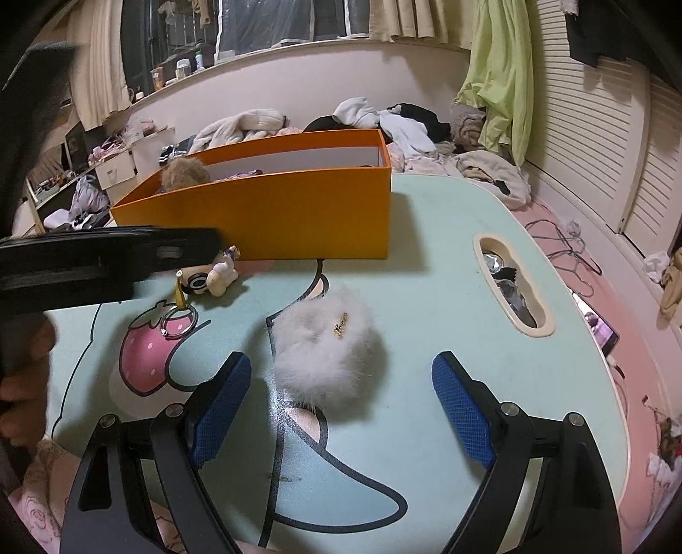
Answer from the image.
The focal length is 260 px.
If I drew a straight line from the white fluffy pouch at [326, 356] to the spot at pixel [403, 456], how long would it be?
Answer:
approximately 5.2 cm
depth from camera for the white fluffy pouch at [326, 356]
Answer:
approximately 9.7 cm
camera distance: the spot at pixel [217, 476] less than the spot at pixel [504, 158]?
Answer:
yes
